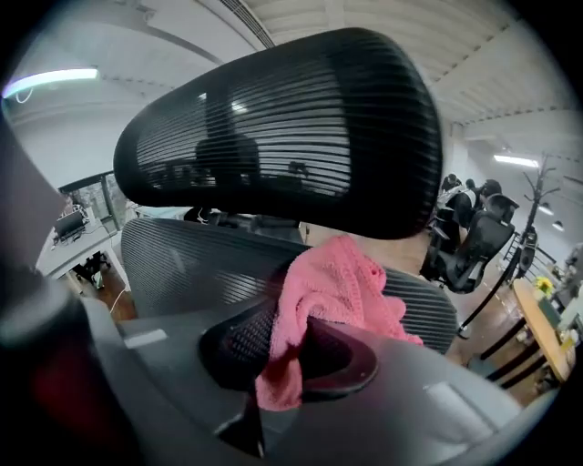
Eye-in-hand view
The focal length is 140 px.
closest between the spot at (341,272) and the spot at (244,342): spot at (244,342)
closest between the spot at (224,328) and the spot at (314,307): spot at (224,328)
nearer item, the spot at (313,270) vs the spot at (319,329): spot at (319,329)
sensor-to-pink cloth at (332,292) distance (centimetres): 9.4
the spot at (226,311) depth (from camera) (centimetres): 6.4
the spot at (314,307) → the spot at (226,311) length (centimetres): 5.6
